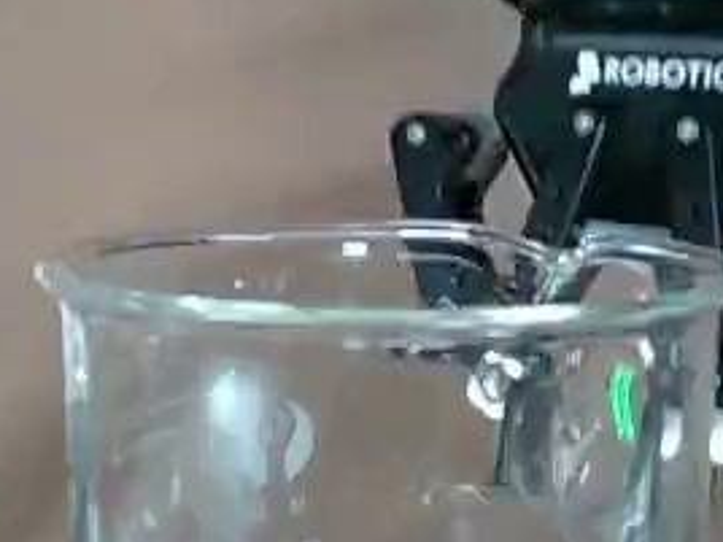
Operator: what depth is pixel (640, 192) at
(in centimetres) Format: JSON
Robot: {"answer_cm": 24.5}
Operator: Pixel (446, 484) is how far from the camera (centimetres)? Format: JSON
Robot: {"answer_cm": 13.9}
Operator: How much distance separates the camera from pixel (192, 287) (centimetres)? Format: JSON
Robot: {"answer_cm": 21.1}
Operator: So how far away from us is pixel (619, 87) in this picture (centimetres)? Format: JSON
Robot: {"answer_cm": 24.4}
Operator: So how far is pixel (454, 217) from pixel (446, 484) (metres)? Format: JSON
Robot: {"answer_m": 0.141}
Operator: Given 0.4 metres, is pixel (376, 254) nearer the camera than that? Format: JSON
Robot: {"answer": true}
